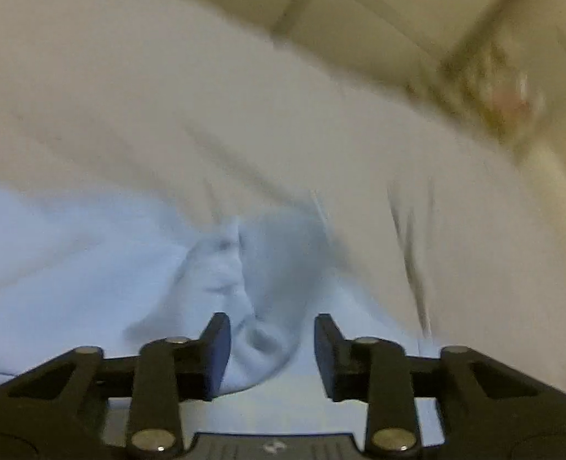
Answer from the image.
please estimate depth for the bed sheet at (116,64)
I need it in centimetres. Depth: 50.9 centimetres.
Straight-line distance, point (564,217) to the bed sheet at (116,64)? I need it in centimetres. roughly 131.6 centimetres
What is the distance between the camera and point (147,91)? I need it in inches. Maybe 20.0 inches.
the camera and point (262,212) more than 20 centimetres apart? yep
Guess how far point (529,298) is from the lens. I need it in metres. It's 0.639 metres away.
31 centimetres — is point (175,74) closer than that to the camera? nope
